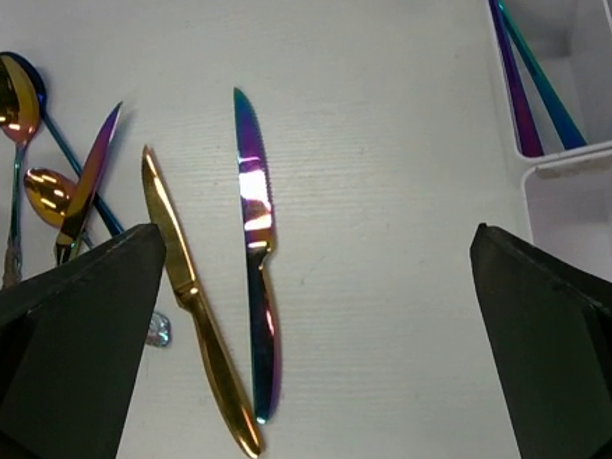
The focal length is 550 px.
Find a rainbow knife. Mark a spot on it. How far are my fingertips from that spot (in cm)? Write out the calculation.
Where the fingertips would meet: pixel (313, 237), depth ≈ 14.9 cm
Rainbow knife: pixel (257, 214), depth ≈ 36.0 cm
Ahead = object depth − fingertip depth = 36.0 − 14.9 = 21.1 cm
Right of the fingertips ≈ -3.6 cm
Down from the fingertips ≈ 1.5 cm
Distance = √(ahead² + right² + down²) = √(21.1² + (-3.6)² + 1.5²) = 21.5 cm
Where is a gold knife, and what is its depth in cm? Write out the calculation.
Location: (224, 379)
Edges: (141, 163), (253, 458)
Size in pixels = √((253 − 141)² + (458 − 163)²) = 316 px
True size ≈ 20.6 cm
Distance = focal length × true size ÷ size in pixels = 550 × 20.6 ÷ 316 = 35.9 cm
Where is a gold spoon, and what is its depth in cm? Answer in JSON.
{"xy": [13, 93], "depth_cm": 41.8}
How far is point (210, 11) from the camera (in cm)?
41.1
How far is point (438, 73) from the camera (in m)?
0.35
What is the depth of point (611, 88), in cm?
25.2
